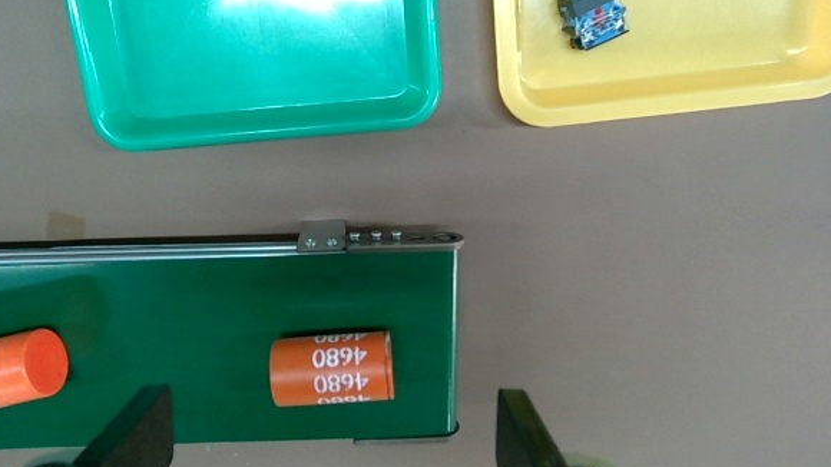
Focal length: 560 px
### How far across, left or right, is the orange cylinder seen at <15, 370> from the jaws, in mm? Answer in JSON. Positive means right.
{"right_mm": -227}

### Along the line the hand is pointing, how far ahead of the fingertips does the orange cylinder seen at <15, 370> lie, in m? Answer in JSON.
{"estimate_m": 0.196}

